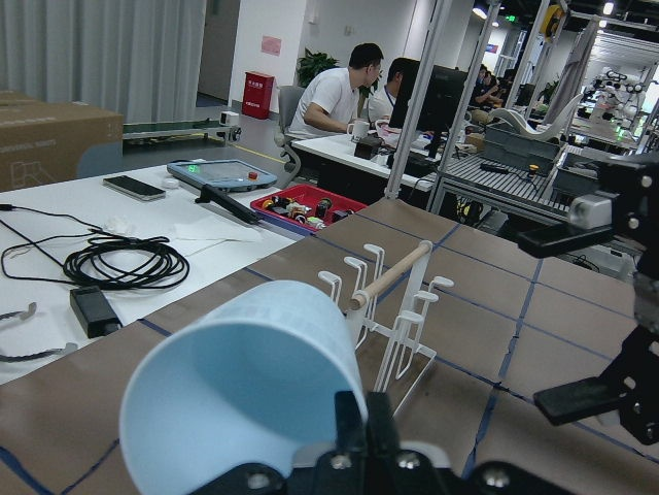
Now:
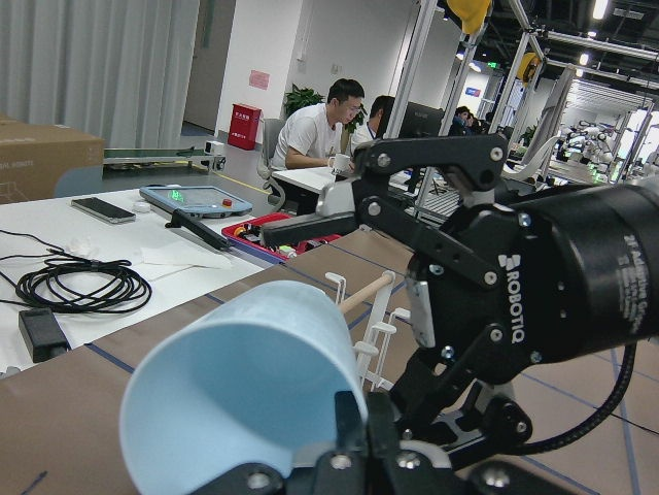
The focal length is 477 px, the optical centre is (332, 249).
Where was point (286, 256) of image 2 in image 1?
[315, 227]
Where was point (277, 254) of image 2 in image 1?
[306, 225]
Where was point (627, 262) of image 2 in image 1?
moved
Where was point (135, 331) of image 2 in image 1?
[182, 306]
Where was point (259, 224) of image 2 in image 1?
[286, 196]
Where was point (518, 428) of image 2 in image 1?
moved
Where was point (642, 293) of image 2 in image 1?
moved
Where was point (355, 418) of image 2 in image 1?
on the gripper
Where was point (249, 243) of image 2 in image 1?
[278, 216]
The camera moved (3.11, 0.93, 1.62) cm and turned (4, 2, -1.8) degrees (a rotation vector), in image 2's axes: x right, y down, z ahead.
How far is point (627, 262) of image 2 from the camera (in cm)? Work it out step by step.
Match in image 1: it moved, so can't triangulate
Depth by eye: about 19.0 cm
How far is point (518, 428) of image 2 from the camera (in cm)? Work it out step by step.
Match in image 1: it moved, so can't triangulate
Depth by eye: about 21.5 cm
